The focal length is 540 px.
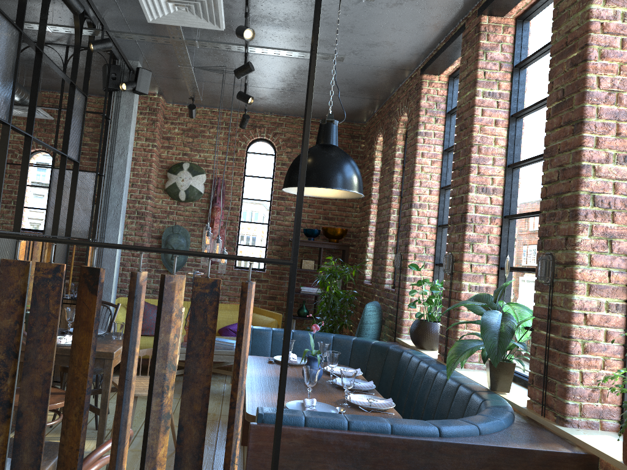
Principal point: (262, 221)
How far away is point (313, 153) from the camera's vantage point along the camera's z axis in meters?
3.31

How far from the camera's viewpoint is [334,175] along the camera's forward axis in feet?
10.5

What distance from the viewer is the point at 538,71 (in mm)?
3408

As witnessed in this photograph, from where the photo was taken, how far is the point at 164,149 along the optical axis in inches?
280

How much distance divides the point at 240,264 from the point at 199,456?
6.07 metres

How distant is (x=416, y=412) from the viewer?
3.47 metres

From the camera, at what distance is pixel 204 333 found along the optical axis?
1.14 meters

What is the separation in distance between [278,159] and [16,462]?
6.24 m

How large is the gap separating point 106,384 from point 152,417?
2527 mm

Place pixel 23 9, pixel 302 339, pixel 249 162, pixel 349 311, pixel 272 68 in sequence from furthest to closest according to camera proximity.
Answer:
pixel 249 162 > pixel 349 311 > pixel 272 68 > pixel 302 339 > pixel 23 9

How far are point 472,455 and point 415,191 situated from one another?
9.98ft

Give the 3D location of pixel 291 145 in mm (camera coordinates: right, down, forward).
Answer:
(382, -1008, 7178)

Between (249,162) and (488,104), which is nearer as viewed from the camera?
(488,104)

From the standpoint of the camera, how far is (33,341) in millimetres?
1123

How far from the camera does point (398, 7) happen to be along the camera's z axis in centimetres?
394

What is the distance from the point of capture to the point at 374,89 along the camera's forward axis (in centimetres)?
583

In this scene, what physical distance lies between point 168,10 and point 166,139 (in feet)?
12.6

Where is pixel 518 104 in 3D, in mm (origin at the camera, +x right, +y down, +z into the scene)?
(1720, -779, 3619)

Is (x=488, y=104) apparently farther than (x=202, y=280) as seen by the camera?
Yes

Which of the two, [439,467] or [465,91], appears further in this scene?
[465,91]

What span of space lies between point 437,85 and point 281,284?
3.27m

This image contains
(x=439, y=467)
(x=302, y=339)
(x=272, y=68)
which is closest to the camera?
(x=439, y=467)

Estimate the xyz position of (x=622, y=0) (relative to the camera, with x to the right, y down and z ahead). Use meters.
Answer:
(1.63, -1.00, 2.44)
